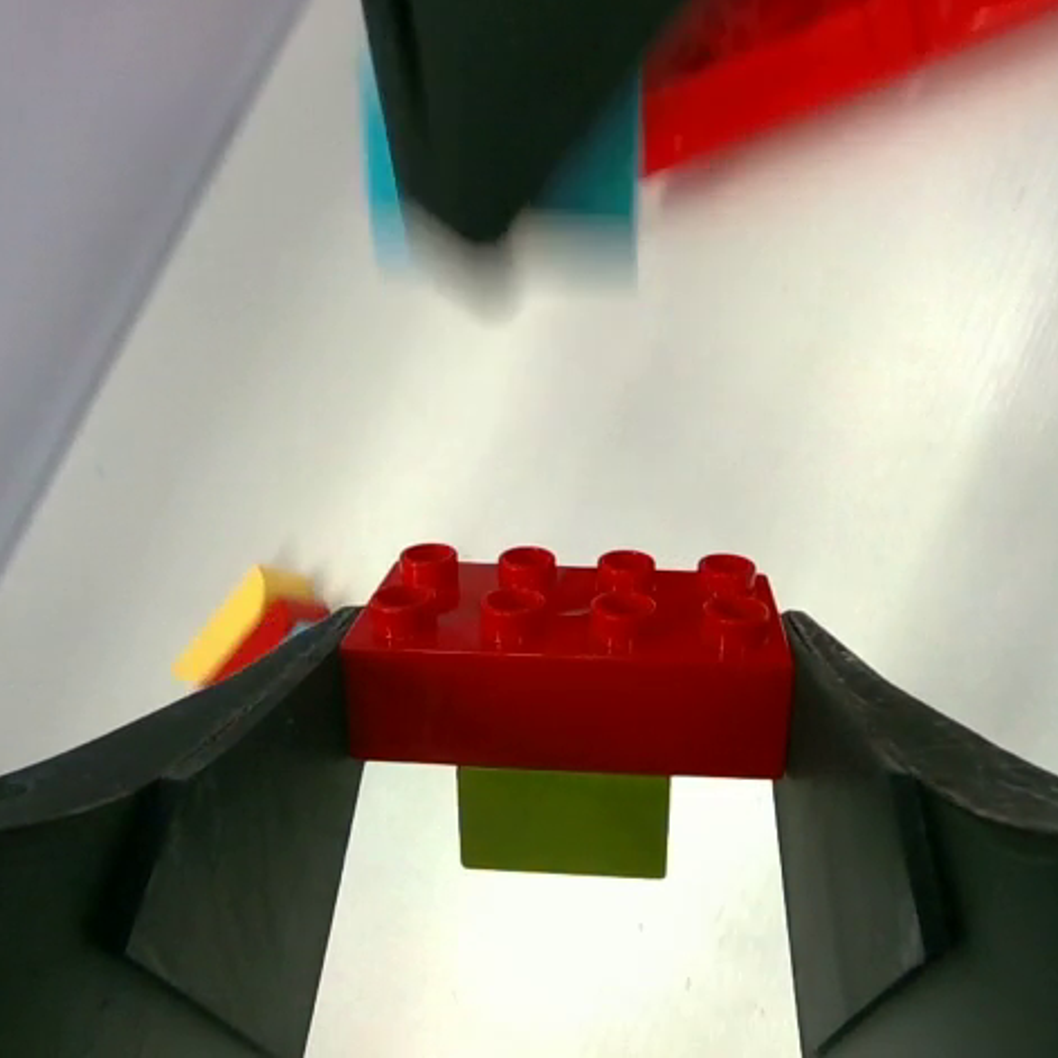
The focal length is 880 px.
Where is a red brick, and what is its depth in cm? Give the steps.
Location: (569, 681)
Edges: (342, 649), (791, 670)
Span in the image = √((791 − 342)² + (670 − 649)²) = 449 px
Real span ≈ 6.3 cm
Depth = focal length × real span ÷ span in the image = 880 × 6.3 ÷ 449 = 12.3 cm
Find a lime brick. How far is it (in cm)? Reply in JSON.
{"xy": [562, 823], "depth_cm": 12.9}
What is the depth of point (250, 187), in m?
0.480
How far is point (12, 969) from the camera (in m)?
0.060
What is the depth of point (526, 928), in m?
0.332
